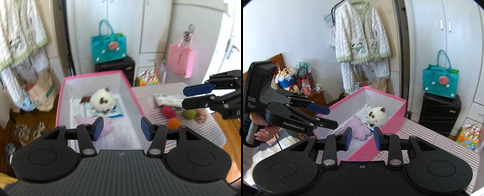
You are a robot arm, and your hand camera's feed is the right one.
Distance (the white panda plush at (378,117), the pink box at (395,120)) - 5.8 cm
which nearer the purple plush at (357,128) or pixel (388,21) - the purple plush at (357,128)
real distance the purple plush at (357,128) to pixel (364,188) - 33.7 cm
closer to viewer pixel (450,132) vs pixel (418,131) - pixel (418,131)
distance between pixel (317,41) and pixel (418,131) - 141.5 cm
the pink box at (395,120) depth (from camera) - 33.1 cm
